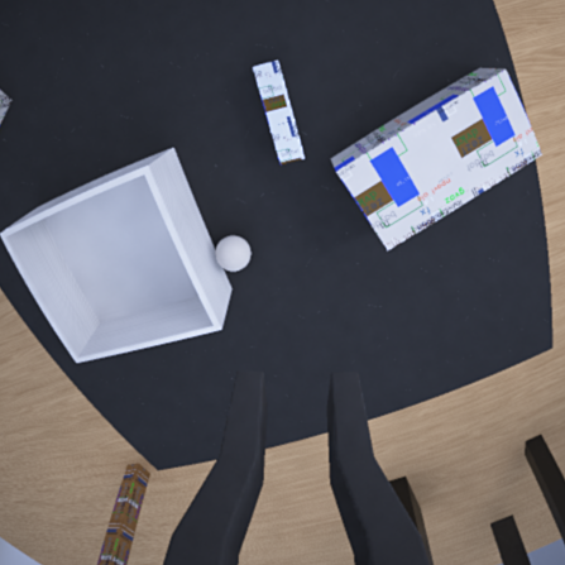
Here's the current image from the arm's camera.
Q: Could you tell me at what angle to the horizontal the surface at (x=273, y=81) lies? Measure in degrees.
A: 0
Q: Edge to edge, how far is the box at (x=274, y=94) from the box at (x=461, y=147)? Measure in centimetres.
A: 3.0
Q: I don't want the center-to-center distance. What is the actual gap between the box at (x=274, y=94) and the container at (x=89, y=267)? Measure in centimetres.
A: 10.7
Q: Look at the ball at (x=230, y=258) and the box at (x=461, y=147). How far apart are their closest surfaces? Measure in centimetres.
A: 12.8
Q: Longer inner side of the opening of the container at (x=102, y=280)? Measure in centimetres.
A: 19.3
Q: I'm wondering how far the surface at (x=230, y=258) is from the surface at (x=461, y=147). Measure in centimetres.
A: 26.6
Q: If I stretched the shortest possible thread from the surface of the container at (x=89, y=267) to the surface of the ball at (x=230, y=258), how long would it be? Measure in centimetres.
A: 0.5
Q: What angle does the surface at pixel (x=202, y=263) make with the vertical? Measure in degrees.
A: 0
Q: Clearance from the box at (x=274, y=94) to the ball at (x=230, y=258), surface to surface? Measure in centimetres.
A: 9.6
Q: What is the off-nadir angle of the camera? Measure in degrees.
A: 30
